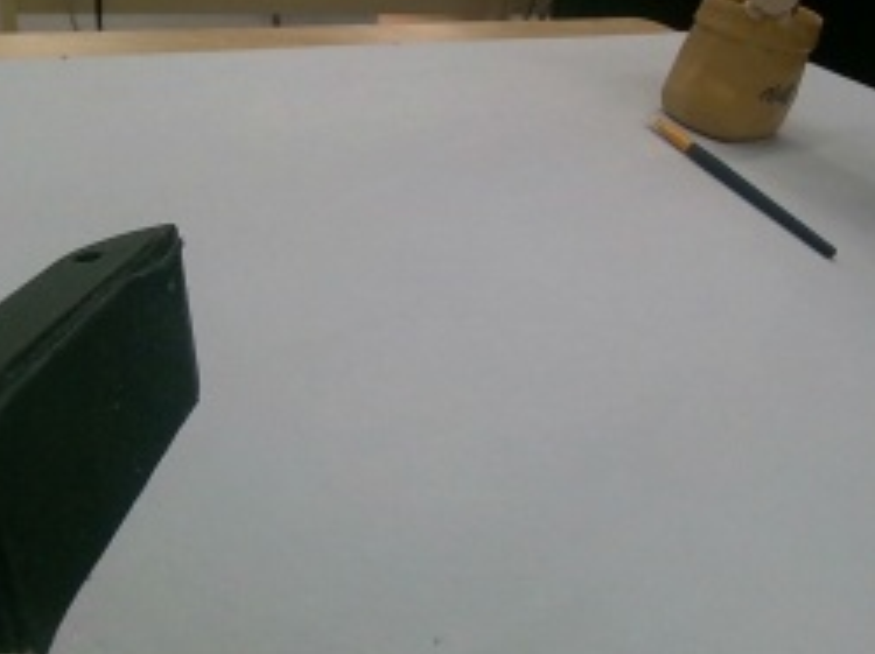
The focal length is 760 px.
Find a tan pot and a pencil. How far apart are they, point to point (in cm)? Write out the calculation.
Tan pot: pixel (729, 85), depth ~ 44.4 cm
Pencil: pixel (712, 166), depth ~ 40.9 cm
Gap in the image plane ~ 5.5 cm
Depth gap = 44.4 - 40.9 = 3.5 cm
Distance = sqrt(gap in the image plane**2 + depth gap**2) = sqrt(5.5**2 + 3.5**2) = 6.5 cm
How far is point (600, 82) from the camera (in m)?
0.518
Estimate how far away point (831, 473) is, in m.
0.226
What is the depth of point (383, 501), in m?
0.187
